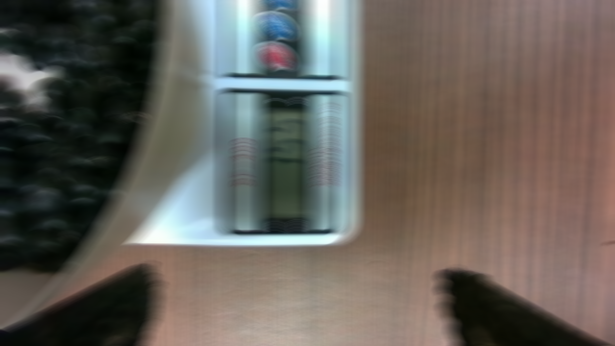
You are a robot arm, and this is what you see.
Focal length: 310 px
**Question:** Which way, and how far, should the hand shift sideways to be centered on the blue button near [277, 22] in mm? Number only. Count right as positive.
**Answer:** -14

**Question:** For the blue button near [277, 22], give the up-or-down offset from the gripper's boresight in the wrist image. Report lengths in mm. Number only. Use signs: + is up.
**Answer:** 72

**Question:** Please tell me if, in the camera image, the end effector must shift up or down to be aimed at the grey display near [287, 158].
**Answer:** up

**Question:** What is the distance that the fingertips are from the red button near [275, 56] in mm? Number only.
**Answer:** 105

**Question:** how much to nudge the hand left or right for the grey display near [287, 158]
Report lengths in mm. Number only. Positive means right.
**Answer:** -10

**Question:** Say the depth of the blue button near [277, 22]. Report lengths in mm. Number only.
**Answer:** 148

